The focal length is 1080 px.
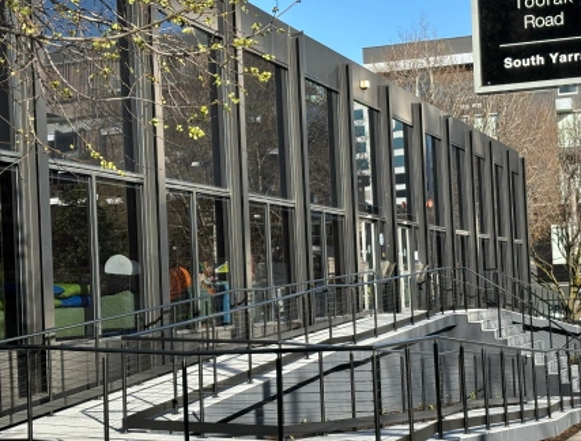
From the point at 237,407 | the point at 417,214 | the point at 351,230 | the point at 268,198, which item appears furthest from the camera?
the point at 417,214

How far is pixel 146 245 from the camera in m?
16.1

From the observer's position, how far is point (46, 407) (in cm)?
1259

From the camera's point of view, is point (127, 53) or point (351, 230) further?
point (351, 230)

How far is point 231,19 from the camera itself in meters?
19.1

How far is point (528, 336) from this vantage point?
90.0 feet

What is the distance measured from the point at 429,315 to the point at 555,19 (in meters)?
14.6

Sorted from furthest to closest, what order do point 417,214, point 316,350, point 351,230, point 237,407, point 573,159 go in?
1. point 573,159
2. point 417,214
3. point 351,230
4. point 237,407
5. point 316,350

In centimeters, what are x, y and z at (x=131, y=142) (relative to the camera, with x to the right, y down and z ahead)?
(-233, -115, 1597)

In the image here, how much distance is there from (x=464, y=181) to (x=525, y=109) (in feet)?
66.5

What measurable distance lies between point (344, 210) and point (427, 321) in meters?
4.15

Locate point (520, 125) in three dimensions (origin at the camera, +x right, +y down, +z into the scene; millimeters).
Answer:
(11312, -4654, 52945)

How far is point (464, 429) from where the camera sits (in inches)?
468

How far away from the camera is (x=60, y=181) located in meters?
14.3

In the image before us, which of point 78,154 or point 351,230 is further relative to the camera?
point 351,230

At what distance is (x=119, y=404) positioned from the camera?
42.1 feet

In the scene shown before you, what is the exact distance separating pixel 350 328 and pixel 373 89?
8.88 m

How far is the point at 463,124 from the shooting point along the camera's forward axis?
34.5 meters

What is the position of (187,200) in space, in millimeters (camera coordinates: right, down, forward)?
(-1651, -314, 17338)

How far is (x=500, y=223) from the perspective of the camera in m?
39.8

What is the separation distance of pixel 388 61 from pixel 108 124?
137ft

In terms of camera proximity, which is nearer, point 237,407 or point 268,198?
point 237,407

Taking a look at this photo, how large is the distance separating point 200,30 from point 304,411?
730 centimetres
